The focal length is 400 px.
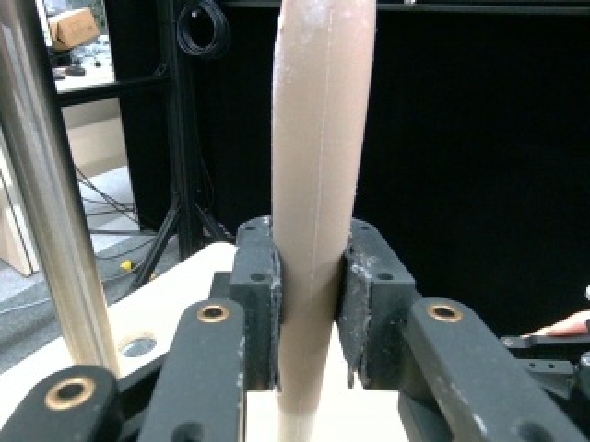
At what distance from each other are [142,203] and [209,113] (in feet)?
1.359

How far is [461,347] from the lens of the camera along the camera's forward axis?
62 millimetres

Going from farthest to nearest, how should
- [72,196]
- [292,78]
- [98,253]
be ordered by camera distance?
1. [98,253]
2. [72,196]
3. [292,78]

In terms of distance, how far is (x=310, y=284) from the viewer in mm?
92

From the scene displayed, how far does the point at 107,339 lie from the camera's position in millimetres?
155

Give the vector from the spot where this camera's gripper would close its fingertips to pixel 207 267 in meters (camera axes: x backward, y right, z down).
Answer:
(-0.524, -0.144, 0.068)

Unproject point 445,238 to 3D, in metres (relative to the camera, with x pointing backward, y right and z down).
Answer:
(-1.093, 0.399, 0.047)

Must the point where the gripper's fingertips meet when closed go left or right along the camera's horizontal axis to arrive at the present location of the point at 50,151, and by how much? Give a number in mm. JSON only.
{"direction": "left", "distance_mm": 76}

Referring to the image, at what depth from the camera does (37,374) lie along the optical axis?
0.440 metres

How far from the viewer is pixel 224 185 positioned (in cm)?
143.7

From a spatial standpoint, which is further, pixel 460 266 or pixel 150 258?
pixel 150 258

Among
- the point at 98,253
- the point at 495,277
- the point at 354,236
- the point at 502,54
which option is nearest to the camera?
the point at 354,236

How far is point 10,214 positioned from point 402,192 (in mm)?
1358

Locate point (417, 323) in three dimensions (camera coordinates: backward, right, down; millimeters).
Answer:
(-69, 21, 17)

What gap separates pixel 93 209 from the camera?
1.899 metres

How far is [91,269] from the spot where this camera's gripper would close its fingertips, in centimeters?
8.1

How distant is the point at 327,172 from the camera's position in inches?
3.15

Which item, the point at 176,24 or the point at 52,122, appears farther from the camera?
the point at 176,24

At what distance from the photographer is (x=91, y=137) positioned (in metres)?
1.519

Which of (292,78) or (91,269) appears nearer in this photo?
(292,78)

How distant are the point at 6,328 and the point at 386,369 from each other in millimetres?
1586

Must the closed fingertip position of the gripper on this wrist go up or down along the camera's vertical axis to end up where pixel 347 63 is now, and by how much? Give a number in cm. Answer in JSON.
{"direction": "up", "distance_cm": 3.5}

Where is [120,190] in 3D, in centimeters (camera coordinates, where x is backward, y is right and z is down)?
(-185.5, -83.0, -14.5)

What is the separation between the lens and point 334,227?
86 millimetres

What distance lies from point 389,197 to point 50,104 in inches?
42.39

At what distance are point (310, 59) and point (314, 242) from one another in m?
0.037
